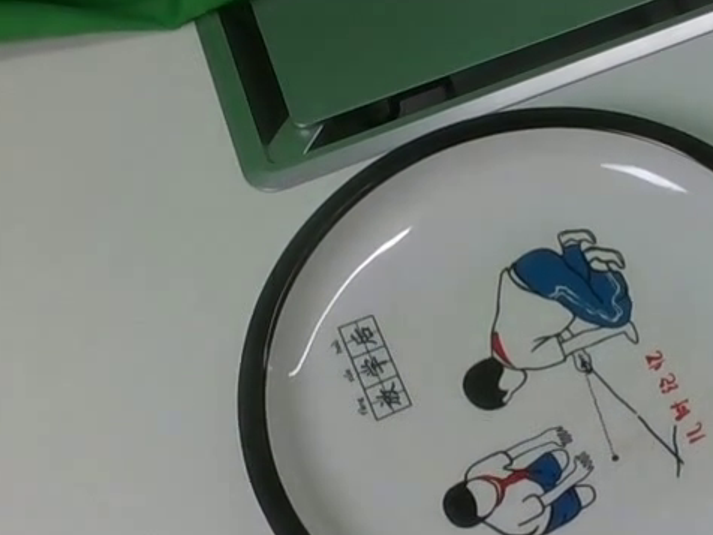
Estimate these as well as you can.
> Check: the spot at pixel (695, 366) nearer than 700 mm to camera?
Yes.
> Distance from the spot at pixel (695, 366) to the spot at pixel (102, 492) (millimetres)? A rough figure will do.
Approximately 194 mm.
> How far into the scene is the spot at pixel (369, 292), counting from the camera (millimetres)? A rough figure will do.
Approximately 453 mm.
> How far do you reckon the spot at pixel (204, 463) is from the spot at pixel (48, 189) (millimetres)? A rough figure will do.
Approximately 131 mm.
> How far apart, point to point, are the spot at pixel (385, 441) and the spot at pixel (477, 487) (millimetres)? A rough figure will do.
Approximately 34 mm.
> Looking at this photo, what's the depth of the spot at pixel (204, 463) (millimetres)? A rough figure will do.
Approximately 446 mm.
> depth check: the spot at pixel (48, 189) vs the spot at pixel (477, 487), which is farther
The spot at pixel (48, 189).
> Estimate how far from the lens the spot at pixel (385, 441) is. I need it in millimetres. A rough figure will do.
Approximately 428 mm.
